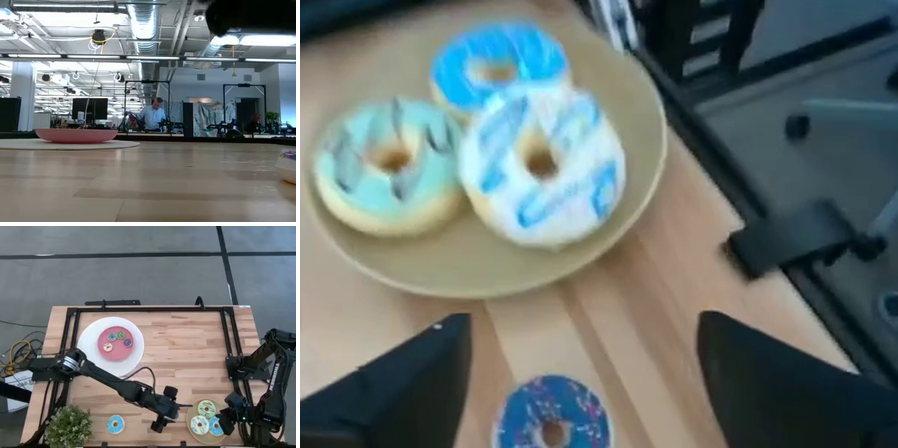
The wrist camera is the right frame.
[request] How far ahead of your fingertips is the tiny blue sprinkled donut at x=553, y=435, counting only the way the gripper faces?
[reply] 2.2 in
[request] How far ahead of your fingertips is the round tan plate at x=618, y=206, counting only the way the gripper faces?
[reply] 5.2 in
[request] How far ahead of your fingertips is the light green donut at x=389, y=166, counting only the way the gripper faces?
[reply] 6.3 in
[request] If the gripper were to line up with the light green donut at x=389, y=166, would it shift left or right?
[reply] Left
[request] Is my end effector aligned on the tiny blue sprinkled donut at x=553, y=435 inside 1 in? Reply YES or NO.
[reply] NO
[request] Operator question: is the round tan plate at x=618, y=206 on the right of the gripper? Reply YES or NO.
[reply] YES
